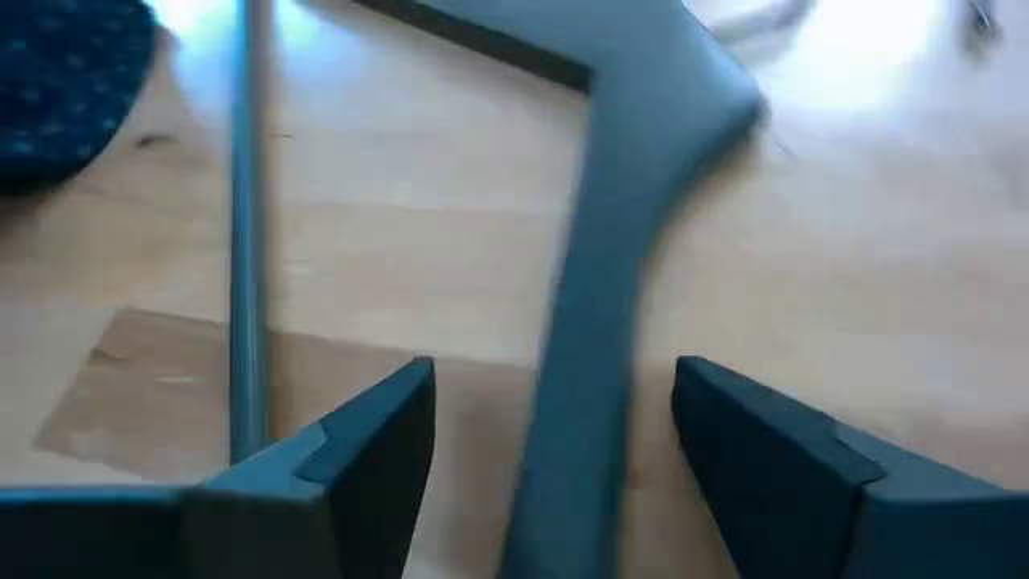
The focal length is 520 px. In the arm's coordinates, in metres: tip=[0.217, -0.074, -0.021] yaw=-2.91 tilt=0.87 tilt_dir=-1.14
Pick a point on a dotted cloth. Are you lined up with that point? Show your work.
Dotted cloth: pixel (76, 42)
Where the gripper would land if lowered vertically: (567, 381)
Offset right in the image ~ -0.192 m
Offset up in the image ~ 0.151 m
Image right, in the arm's axes = (cos(yaw), sin(yaw)) = (cos(-2.91), sin(-2.91)) = (-0.973, -0.230)
Image up, in the arm's axes = (-sin(yaw), cos(yaw)) = (0.230, -0.973)
Move = offset right * image right + offset up * image up = -0.192 * (-0.973, -0.230) + 0.151 * (0.230, -0.973) = (0.222, -0.103) m
Target = tip + move = (0.217, -0.074) + (0.222, -0.103) = (0.439, -0.177) m
Length of the move = sqrt(0.222**2 + (-0.103)**2) = 0.245 m
Lined up (within 0.02 m)? 0.245 >= 0.02, so no
